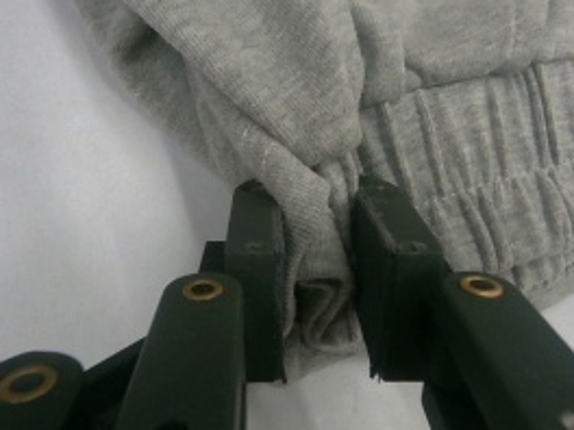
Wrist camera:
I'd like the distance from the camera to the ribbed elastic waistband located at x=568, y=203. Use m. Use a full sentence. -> The ribbed elastic waistband located at x=568, y=203 has a depth from the camera of 0.105 metres.
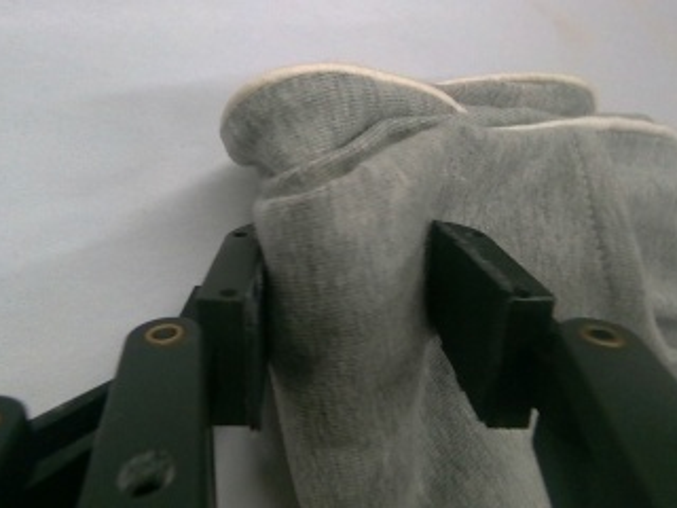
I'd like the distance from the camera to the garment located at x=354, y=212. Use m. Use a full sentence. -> The garment located at x=354, y=212 has a depth from the camera of 0.082 metres.
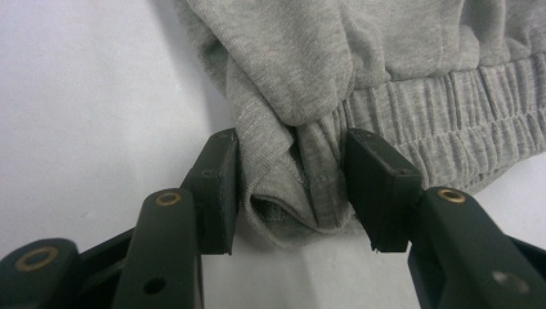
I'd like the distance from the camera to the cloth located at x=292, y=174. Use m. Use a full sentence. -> The cloth located at x=292, y=174 has a depth from the camera of 0.087 metres.
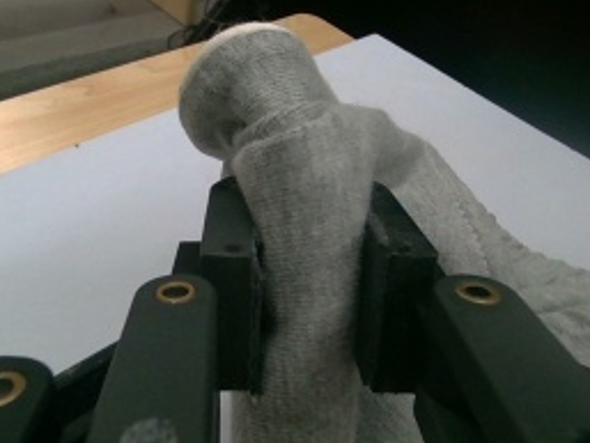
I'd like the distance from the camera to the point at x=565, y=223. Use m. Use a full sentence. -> The point at x=565, y=223 has a depth from the camera of 0.437 metres.
